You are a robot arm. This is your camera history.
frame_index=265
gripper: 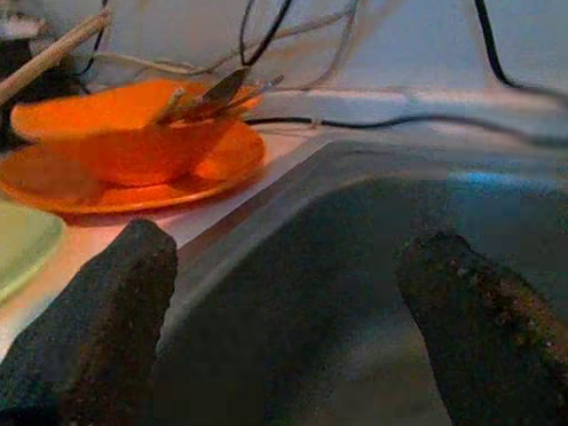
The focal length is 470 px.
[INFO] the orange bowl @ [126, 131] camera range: 11 inches.
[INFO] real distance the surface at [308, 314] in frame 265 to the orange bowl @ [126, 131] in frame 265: 7 inches.
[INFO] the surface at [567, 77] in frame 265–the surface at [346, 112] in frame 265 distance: 8 inches.
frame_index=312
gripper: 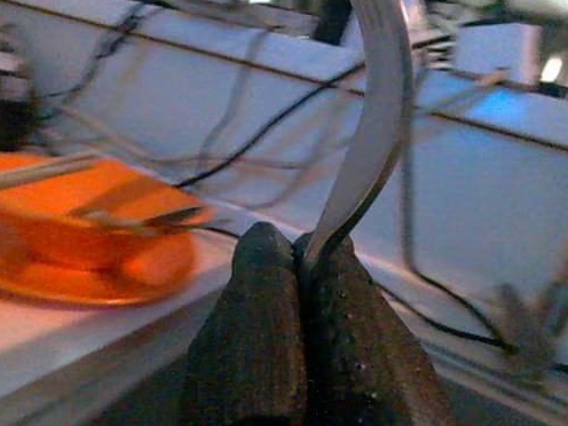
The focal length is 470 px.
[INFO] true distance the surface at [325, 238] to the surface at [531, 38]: 16 inches.
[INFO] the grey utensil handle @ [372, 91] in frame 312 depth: 3 inches.
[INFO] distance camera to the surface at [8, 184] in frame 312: 8 inches.
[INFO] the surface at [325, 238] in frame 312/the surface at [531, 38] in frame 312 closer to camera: The surface at [325, 238] in frame 312.
